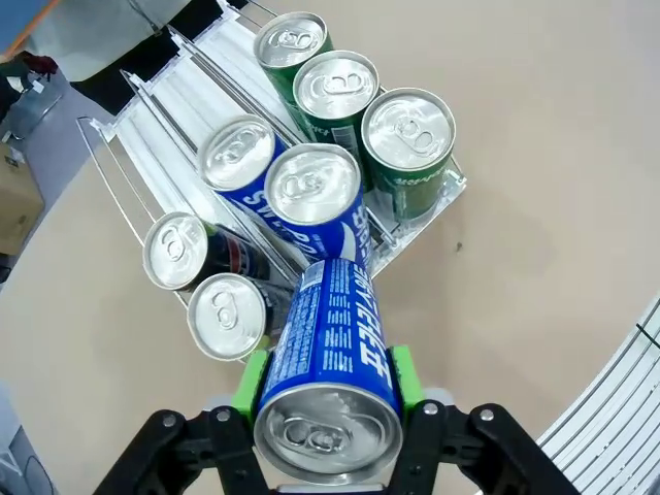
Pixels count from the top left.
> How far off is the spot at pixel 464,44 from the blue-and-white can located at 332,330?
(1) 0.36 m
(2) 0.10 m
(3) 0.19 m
1
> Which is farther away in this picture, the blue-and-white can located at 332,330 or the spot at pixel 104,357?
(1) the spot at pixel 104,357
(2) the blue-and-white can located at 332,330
1
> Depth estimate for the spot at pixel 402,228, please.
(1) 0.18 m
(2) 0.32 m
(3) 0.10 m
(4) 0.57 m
2
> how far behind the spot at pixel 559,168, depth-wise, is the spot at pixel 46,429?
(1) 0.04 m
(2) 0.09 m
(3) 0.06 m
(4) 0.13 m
3
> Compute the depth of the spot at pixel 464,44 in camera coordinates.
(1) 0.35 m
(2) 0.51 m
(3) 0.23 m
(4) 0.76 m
1
